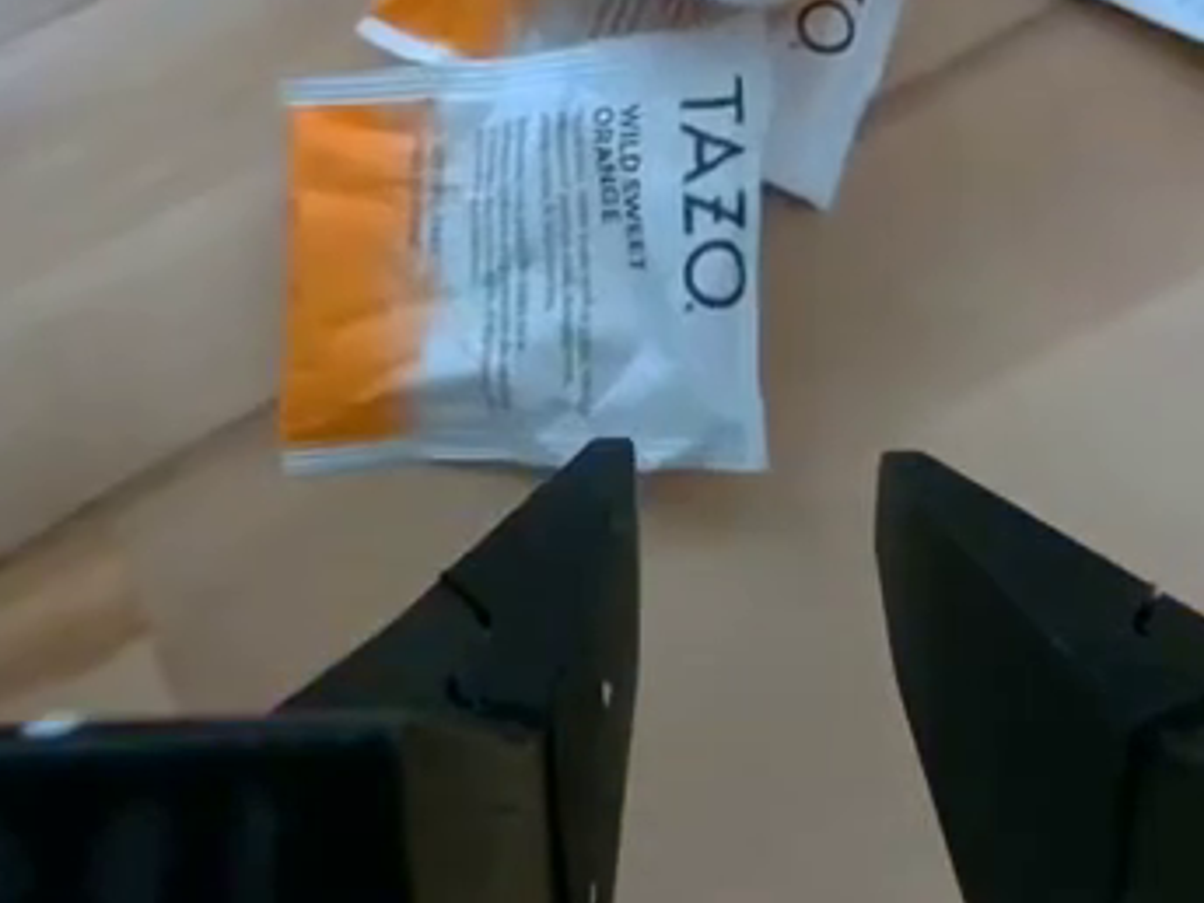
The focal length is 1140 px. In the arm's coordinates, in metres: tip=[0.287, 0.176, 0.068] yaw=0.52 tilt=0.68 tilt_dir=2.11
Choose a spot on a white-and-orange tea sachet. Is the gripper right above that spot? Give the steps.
White-and-orange tea sachet: at (530, 253)
Going straight down, the gripper lands at: (744, 564)
Error right in the image ≈ -0.032 m
Error up in the image ≈ 0.046 m
Image right, in the arm's axes = (cos(yaw), sin(yaw)) = (cos(0.52), sin(0.52)) = (0.868, 0.497)
Image up, in the arm's axes = (-sin(yaw), cos(yaw)) = (-0.497, 0.868)
Move = error right × image right + error up × image up = -0.032 × (0.868, 0.497) + 0.046 × (-0.497, 0.868) = (-0.051, 0.024) m
Goal = tip + move = (0.287, 0.176) + (-0.051, 0.024) = (0.236, 0.200) m
Length of the move = √((-0.051)² + 0.024²) = 0.056 m
Lined up (within 0.02 m)? 0.056 ≥ 0.02, so no
